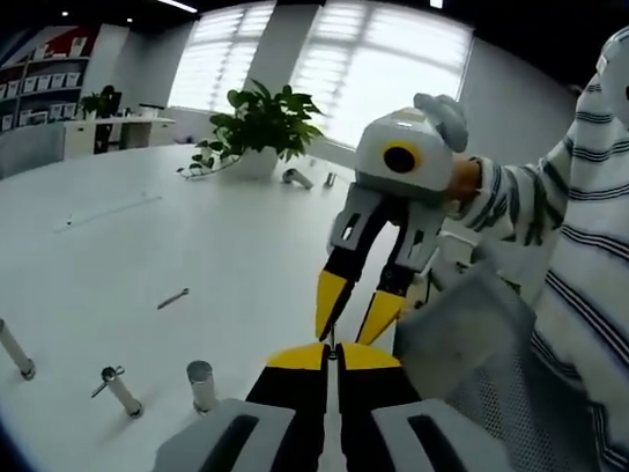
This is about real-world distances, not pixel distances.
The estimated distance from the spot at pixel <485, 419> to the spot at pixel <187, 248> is 18.3 in.
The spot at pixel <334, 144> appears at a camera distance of 91.4 in.
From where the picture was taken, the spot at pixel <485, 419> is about 5.5 in away.
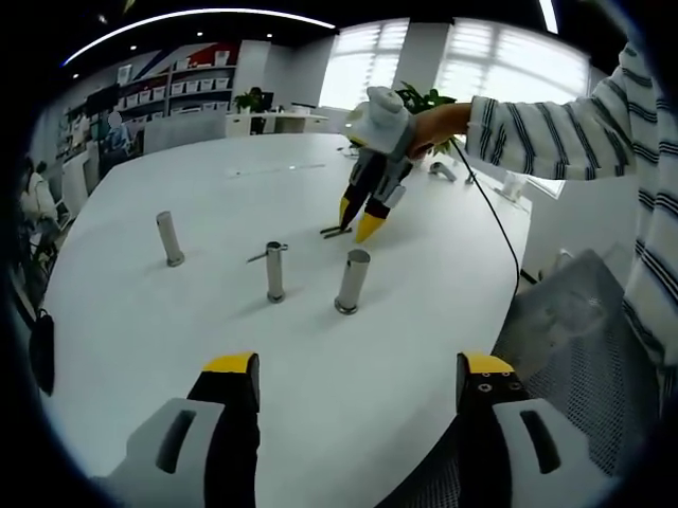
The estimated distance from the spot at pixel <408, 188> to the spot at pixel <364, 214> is 14.0 in.
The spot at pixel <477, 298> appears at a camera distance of 11.0 in.
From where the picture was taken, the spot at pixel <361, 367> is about 7.0 in away.
